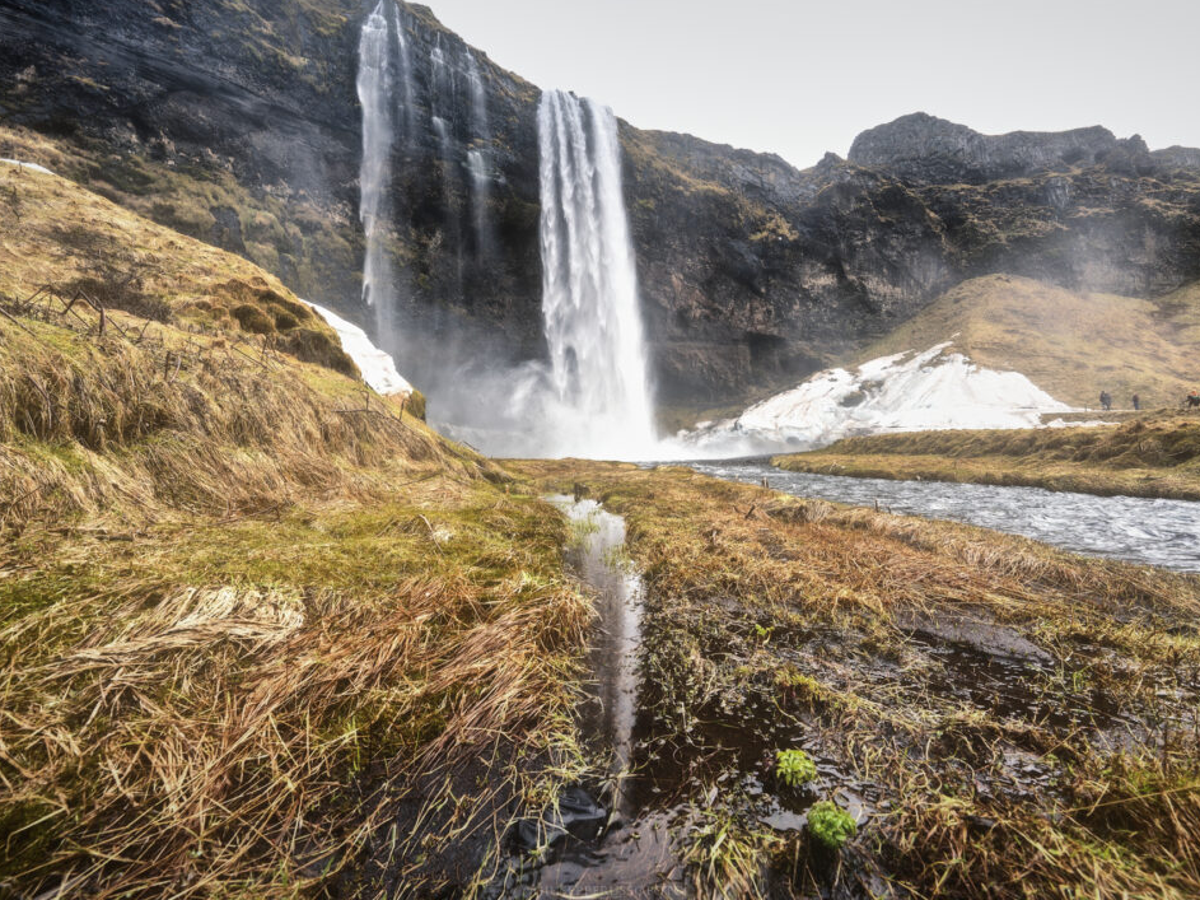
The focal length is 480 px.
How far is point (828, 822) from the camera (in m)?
2.139
